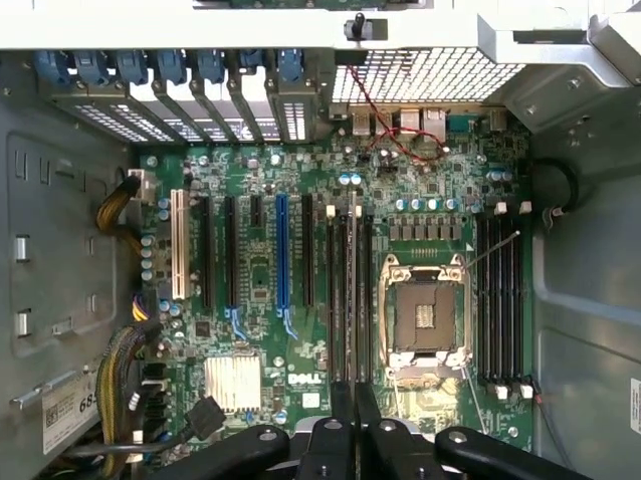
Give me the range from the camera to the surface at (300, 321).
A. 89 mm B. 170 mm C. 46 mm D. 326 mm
D
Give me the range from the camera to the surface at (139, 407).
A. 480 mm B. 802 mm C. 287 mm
C
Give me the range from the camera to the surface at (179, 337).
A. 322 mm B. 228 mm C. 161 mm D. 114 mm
A
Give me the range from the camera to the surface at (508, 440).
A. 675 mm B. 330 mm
B
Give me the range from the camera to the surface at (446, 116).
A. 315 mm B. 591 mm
A
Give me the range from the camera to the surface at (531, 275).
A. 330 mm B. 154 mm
A
